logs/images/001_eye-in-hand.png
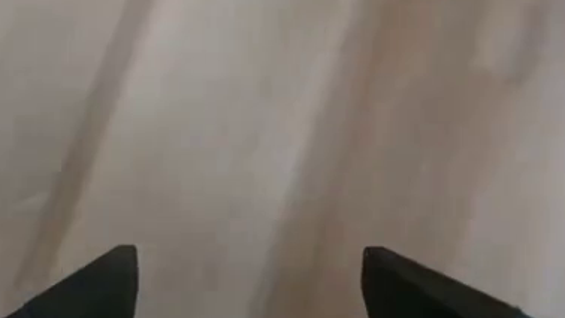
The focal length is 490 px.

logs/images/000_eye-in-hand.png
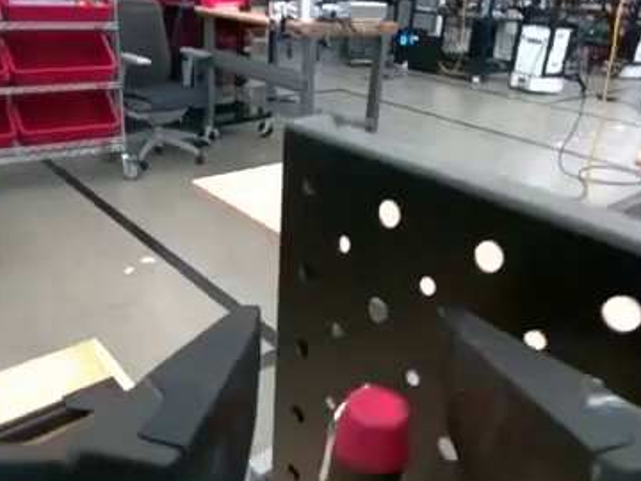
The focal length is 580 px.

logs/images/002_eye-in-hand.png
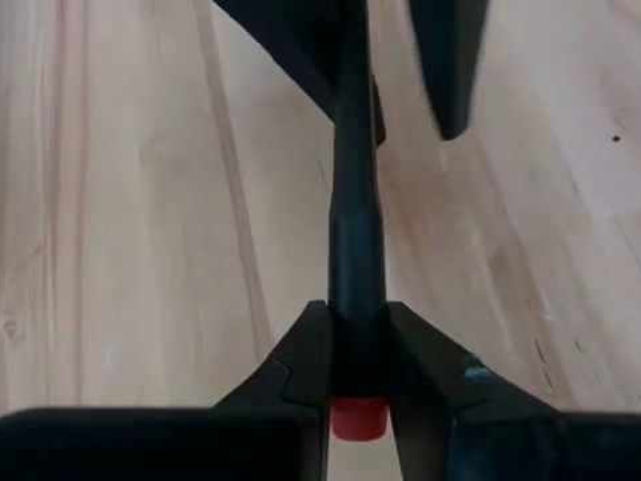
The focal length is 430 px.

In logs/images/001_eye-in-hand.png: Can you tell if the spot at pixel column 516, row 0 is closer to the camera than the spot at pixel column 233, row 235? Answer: no
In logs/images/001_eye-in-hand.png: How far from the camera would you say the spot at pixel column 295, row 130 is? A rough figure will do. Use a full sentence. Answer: The estimated depth of the spot at pixel column 295, row 130 from the camera is 127 millimeters.
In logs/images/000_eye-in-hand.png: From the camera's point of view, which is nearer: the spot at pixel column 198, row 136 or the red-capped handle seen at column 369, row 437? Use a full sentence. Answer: Of the spot at pixel column 198, row 136 and the red-capped handle seen at column 369, row 437, the shallower in depth is the red-capped handle seen at column 369, row 437.
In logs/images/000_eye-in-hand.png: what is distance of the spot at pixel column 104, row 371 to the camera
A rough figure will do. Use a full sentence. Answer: Along the camera's viewing axis, the spot at pixel column 104, row 371 is 688 millimeters out.
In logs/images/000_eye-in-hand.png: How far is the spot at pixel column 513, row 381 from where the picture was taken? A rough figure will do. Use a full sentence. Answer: Looking through the camera, the spot at pixel column 513, row 381 is about 77 millimeters away.
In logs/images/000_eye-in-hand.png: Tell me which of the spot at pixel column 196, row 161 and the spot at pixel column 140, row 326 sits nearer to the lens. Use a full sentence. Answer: Of the spot at pixel column 196, row 161 and the spot at pixel column 140, row 326, the one in front from the camera's view is the spot at pixel column 140, row 326.
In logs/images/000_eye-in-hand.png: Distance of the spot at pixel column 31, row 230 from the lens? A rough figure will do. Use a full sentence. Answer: Looking through the camera, the spot at pixel column 31, row 230 is about 2794 millimeters away.
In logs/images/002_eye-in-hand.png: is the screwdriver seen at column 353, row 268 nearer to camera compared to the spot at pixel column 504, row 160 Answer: yes
